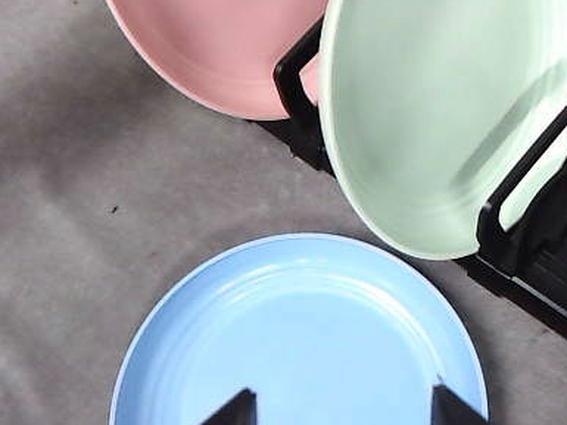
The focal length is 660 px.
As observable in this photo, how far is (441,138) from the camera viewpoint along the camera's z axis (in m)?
0.362

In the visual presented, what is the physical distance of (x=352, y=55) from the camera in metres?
0.300

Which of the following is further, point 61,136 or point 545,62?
point 61,136

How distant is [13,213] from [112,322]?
10.7 centimetres

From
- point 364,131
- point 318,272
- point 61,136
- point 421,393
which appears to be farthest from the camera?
point 61,136

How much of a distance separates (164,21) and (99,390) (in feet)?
0.709

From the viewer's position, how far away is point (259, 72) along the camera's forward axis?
1.367ft

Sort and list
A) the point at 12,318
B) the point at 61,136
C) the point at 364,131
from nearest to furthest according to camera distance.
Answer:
the point at 364,131, the point at 12,318, the point at 61,136

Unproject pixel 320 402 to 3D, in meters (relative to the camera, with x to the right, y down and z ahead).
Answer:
(0.020, 0.106, 0.366)

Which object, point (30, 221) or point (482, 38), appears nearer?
point (482, 38)

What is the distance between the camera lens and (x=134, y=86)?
0.483 metres

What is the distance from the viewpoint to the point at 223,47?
16.09 inches

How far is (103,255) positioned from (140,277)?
0.030 meters

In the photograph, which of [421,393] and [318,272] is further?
[318,272]

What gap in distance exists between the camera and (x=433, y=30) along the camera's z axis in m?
0.337

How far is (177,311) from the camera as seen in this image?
1.261ft

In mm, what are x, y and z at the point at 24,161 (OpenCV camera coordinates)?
(-174, -34, 471)

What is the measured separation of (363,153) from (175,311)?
0.146 meters

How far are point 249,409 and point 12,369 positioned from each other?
13.39 inches

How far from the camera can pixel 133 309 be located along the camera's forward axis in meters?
0.413

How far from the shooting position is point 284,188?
431 millimetres

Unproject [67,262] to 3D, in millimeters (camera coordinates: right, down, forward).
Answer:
(-136, 32, 434)
